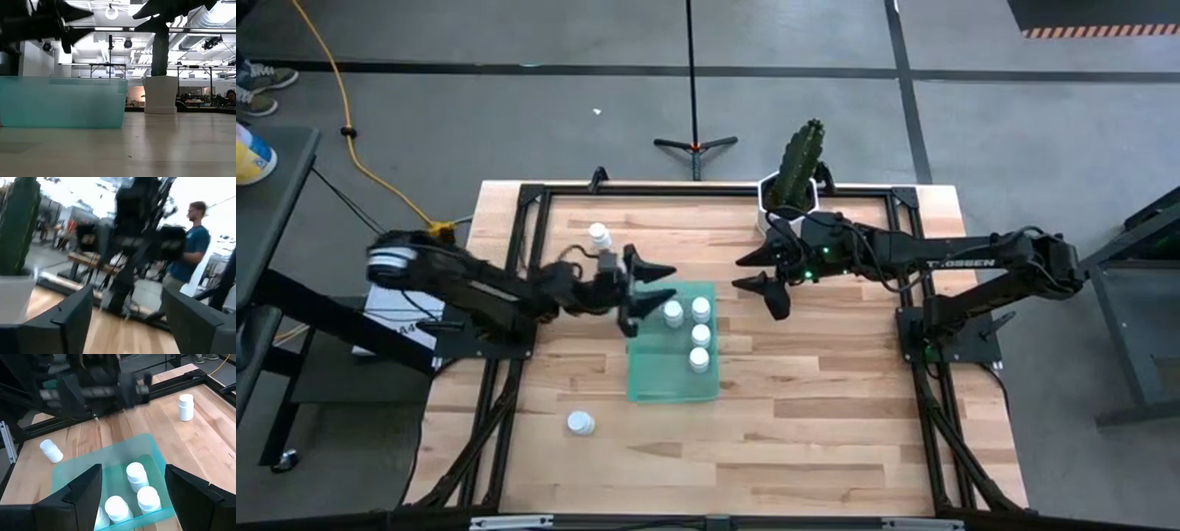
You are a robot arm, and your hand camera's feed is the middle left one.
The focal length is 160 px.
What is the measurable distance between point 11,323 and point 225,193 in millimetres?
4610

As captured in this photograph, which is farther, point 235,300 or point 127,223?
point 235,300

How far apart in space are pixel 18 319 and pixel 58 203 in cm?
566.1

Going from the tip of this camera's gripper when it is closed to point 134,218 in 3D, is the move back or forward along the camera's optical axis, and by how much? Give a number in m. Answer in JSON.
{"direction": "forward", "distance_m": 0.167}

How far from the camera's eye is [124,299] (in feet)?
2.11

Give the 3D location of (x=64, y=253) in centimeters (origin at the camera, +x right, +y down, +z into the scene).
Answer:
(-182.8, -42.8, 541.4)

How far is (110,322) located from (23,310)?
0.29 m

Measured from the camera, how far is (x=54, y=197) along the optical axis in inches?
207.73

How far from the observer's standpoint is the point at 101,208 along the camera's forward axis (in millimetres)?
5260

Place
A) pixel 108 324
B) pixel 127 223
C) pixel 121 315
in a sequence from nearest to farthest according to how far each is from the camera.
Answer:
pixel 127 223 < pixel 108 324 < pixel 121 315

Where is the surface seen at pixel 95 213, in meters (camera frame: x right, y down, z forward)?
(-0.727, -1.728, 5.255)

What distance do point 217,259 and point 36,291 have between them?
4444mm

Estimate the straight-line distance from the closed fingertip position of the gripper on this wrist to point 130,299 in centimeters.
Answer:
55.8

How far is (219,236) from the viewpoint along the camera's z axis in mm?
3994

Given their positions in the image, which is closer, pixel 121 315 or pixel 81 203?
pixel 121 315

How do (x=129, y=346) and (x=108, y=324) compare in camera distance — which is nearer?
(x=129, y=346)

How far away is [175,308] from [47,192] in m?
6.21

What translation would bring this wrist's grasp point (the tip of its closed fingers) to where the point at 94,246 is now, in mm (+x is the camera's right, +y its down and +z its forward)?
(-50, -54, 170)

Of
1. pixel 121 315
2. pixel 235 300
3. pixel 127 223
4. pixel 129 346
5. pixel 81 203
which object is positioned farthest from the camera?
pixel 81 203

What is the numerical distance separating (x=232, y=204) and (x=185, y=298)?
4.58 meters

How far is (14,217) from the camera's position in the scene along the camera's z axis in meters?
0.32

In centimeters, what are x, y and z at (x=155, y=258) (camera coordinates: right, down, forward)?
(6.4, -1.2, 27.1)

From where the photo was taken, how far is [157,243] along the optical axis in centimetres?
26.2

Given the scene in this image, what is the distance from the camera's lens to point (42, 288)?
0.65 metres

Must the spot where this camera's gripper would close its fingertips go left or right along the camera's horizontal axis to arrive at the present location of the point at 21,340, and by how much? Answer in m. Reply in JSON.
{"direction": "left", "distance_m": 0.031}

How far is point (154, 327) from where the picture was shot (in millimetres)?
643

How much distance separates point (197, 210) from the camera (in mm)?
1925
